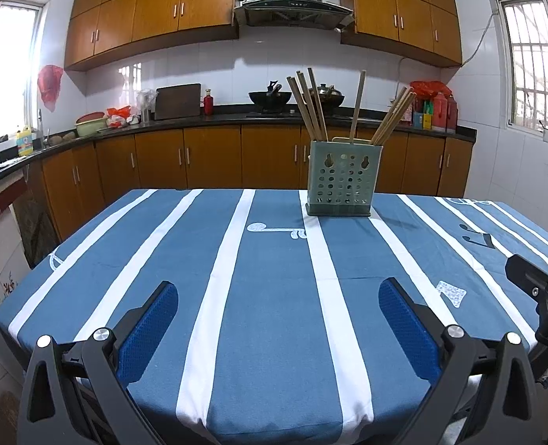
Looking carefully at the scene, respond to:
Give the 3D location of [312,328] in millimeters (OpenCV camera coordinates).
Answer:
(38, 106, 223)

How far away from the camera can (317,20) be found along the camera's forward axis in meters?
1.38

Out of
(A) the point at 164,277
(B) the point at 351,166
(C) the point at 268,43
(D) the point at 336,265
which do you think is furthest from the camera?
(C) the point at 268,43

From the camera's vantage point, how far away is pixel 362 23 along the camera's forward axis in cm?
126.0

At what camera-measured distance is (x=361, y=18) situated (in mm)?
1237

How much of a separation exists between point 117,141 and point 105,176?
0.981ft

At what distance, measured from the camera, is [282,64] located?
1.72 meters

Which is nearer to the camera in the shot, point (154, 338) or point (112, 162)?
point (154, 338)

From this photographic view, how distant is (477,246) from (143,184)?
1817 mm

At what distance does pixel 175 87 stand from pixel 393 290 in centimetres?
218.2

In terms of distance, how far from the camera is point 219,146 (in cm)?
146.3

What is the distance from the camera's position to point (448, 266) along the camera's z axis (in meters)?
0.30

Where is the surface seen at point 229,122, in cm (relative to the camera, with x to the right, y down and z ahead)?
(-28.0, -61.7, 140.2)

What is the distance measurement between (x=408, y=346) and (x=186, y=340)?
0.20m

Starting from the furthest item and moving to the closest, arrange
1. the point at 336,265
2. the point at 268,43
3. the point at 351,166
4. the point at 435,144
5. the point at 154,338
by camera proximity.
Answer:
1. the point at 268,43
2. the point at 435,144
3. the point at 351,166
4. the point at 336,265
5. the point at 154,338

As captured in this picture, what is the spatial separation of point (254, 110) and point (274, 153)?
24.58 inches

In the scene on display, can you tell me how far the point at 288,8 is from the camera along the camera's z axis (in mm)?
1180

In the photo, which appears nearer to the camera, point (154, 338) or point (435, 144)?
point (154, 338)

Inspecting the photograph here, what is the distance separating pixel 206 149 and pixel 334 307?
1.43 m

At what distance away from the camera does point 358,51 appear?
1654mm

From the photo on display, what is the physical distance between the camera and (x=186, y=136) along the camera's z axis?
1419 millimetres

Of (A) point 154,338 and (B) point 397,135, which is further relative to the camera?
(B) point 397,135

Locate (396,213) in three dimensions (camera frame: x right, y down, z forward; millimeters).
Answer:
(262, -17, 475)
